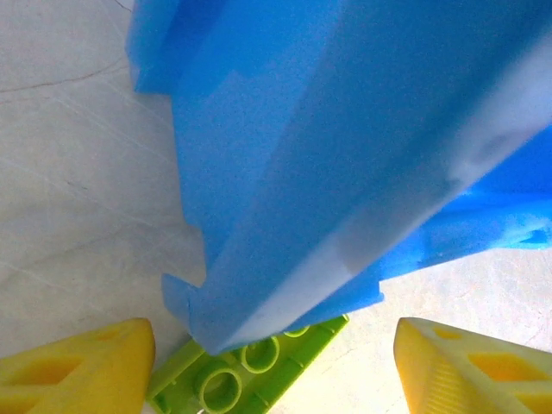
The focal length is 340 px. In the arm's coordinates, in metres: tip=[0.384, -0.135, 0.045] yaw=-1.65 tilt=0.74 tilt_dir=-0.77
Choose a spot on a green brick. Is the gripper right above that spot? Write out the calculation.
Green brick: pixel (250, 379)
Going straight down, the gripper lands at: (235, 317)
Gap right in the picture: about 0.002 m
Gap up in the picture: about -0.018 m
Picture right, in the arm's axes = (cos(yaw), sin(yaw)) = (cos(-1.65), sin(-1.65)) = (-0.079, -0.997)
Picture up, in the arm's axes = (-sin(yaw), cos(yaw)) = (0.997, -0.079)
Move = gap right * picture right + gap up * picture up = 0.002 * (-0.079, -0.997) + (-0.018) * (0.997, -0.079) = (-0.018, -0.001) m
Goal = tip + move = (0.384, -0.135) + (-0.018, -0.001) = (0.366, -0.136) m
Distance to move = sqrt((-0.018)^2 + (-0.001)^2) = 0.018 m
Lined up (within 0.02 m)? 0.018 < 0.02, so yes
